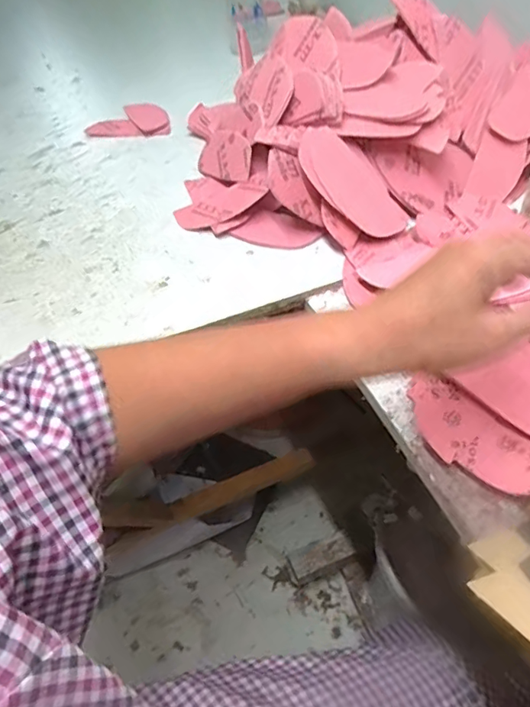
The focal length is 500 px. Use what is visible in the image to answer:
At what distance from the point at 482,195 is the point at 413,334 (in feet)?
1.277

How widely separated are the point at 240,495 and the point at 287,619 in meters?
0.280

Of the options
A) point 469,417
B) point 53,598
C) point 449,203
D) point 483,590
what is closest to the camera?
point 53,598

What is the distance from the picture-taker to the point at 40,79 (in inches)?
37.72

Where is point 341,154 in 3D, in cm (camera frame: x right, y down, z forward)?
(8.5, -22.1, 55.6)

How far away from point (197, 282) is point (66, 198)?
27.2 cm

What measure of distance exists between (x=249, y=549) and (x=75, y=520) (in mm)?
870

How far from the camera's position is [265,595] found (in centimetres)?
100.3

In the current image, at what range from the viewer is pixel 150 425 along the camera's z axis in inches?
12.22

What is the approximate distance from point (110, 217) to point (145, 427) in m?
0.417

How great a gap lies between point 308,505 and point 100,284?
767 millimetres

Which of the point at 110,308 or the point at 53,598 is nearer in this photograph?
the point at 53,598

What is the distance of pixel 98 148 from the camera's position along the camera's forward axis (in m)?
0.778

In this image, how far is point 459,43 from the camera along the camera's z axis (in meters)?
0.611

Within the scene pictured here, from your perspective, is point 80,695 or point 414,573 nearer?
point 80,695

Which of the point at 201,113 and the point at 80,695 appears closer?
the point at 80,695

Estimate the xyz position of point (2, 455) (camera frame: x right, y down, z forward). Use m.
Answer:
(-0.132, 0.051, 0.251)

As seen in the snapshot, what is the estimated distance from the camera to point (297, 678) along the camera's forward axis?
1.538 feet

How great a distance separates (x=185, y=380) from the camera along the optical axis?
29.6 cm

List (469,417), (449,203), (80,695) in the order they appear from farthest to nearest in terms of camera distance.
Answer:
(449,203) > (469,417) > (80,695)

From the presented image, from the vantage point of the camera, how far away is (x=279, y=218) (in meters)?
0.609

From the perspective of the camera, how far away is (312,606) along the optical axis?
0.993 meters

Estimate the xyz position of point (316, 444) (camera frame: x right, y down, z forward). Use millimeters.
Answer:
(117, 207, 1137)
